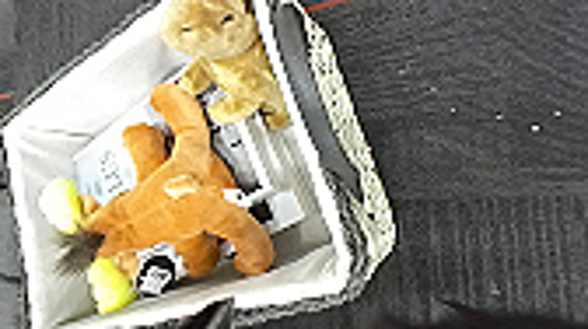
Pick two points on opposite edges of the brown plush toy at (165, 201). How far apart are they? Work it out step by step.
Physical size: about 13.1 cm
Endpoints: (99, 237), (226, 170)
Size in pixels = sqrt((226 - 99)^2 + (237 - 170)^2) = 144 px
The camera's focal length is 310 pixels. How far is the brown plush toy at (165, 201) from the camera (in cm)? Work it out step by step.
Depth = focal length * physical size / size in pixels = 310 * 13.1 / 144 = 28.2 cm
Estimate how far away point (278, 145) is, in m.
0.366
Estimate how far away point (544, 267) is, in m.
0.290
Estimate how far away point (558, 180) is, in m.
0.288
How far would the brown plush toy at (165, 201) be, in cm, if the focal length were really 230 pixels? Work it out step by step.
Depth = focal length * physical size / size in pixels = 230 * 13.1 / 144 = 20.9 cm
